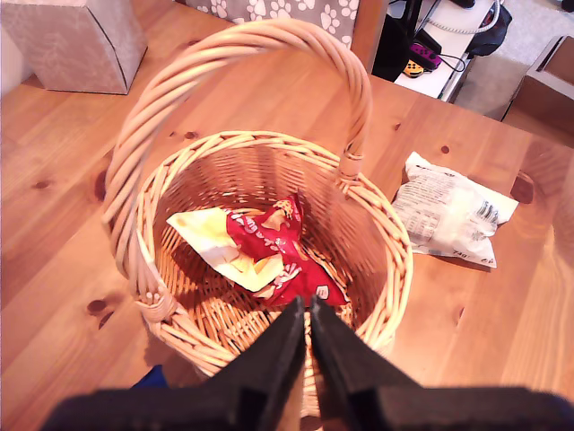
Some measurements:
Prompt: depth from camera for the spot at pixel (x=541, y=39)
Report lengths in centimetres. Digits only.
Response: 161.9

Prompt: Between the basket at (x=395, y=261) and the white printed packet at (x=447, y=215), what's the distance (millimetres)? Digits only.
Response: 129

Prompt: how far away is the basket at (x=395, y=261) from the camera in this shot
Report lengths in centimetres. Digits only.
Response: 27.0

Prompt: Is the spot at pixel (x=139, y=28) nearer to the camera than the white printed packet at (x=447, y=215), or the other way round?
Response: white printed packet at (x=447, y=215)

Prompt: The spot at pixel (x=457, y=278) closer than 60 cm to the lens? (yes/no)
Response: Yes.

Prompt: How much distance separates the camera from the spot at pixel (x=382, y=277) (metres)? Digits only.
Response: 0.285

